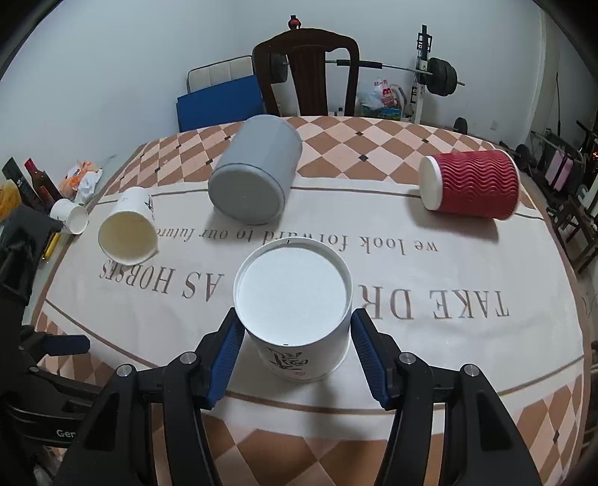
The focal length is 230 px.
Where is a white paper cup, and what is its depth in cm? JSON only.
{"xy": [295, 310], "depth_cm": 9.1}
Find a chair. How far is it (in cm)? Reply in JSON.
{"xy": [305, 71], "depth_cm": 71.2}
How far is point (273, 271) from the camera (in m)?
0.102
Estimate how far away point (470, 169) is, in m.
0.177
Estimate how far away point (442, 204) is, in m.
0.203
